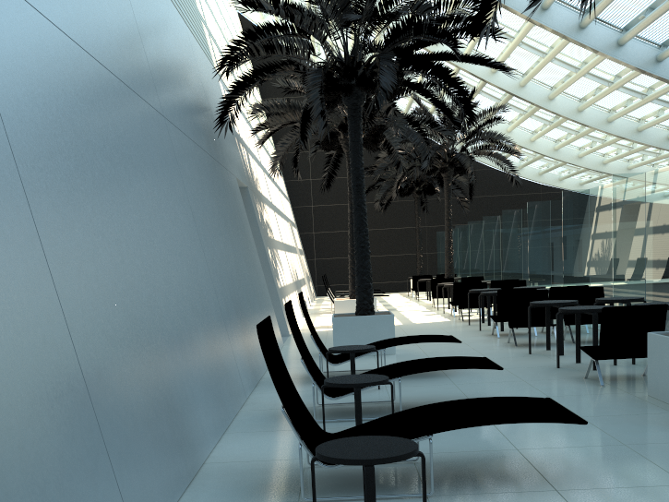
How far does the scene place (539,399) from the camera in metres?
5.81

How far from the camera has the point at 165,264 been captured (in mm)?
6919

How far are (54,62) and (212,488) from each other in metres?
3.01

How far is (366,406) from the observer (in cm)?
831

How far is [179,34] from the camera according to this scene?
12909mm

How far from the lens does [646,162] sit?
29.7m

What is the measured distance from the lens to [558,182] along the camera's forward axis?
37601mm

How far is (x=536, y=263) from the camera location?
1855 cm

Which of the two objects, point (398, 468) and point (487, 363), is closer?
point (398, 468)

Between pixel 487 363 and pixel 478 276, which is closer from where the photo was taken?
pixel 487 363

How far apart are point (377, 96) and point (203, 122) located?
2877mm

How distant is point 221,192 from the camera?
12367 mm

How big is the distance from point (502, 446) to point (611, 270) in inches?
356

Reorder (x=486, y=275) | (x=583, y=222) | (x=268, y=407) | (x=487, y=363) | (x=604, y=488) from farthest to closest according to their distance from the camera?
(x=486, y=275)
(x=583, y=222)
(x=268, y=407)
(x=487, y=363)
(x=604, y=488)

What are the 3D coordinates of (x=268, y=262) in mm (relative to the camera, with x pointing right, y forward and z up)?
(-1406, 17347, -258)

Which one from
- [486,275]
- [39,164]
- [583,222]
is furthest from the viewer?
[486,275]

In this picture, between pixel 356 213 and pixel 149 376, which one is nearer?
pixel 149 376

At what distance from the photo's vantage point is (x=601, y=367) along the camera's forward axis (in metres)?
10.3

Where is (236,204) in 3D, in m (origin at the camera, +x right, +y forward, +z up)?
(-1.69, 14.13, 0.79)

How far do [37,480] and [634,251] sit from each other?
11391 mm

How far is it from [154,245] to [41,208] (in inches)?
95.4

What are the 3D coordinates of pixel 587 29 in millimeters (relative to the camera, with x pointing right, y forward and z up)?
(5740, 19418, 4947)

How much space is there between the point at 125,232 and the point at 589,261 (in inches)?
461
